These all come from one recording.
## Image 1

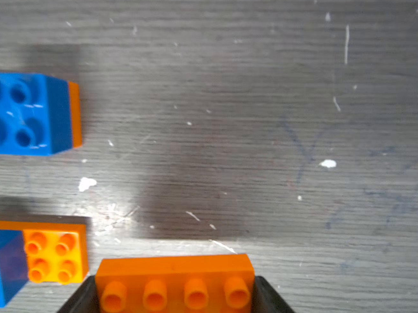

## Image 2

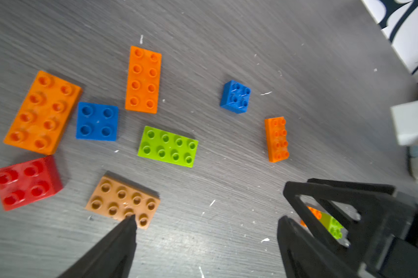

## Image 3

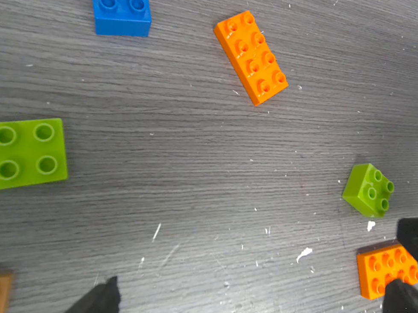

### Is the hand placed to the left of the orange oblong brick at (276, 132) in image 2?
yes

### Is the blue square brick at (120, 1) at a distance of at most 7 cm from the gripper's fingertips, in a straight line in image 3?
no

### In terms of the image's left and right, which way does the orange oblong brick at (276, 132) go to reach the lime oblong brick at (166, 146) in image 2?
left

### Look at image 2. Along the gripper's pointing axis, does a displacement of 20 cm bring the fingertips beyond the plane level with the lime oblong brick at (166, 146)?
yes

